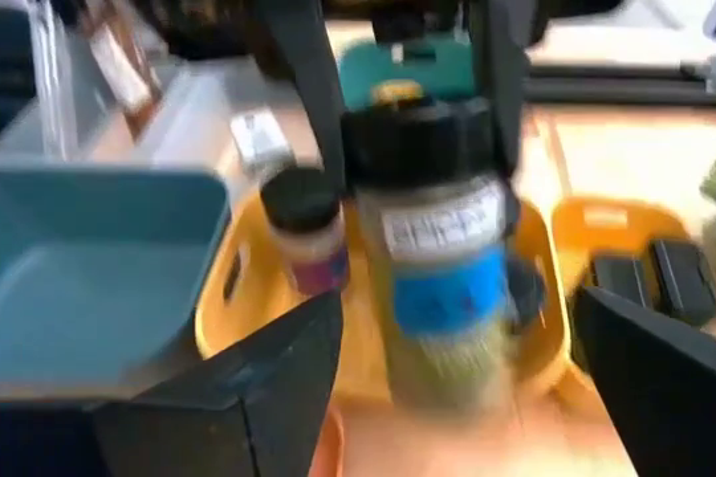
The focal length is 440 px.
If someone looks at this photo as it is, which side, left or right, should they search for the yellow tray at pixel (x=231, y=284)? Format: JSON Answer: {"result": "left"}
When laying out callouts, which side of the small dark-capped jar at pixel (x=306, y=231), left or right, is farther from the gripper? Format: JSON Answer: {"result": "left"}
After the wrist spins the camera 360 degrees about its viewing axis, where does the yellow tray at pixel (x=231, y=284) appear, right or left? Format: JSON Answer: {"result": "left"}
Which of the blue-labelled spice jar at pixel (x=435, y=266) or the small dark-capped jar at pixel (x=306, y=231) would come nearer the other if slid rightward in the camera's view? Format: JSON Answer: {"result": "the small dark-capped jar"}
